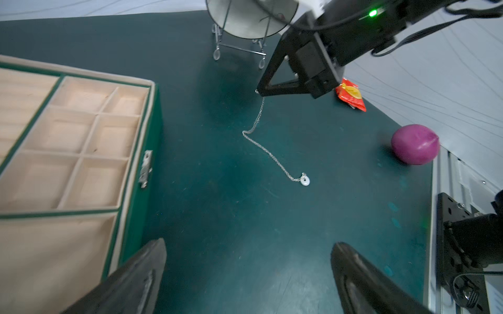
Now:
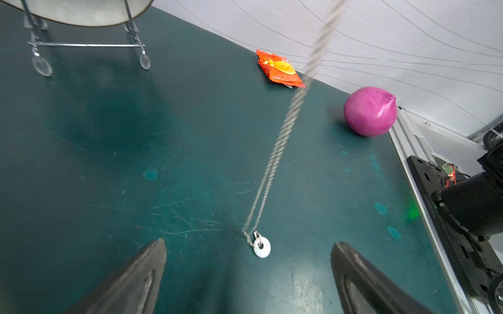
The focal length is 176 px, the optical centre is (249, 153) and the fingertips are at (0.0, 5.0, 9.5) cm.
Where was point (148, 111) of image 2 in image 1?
[247, 91]
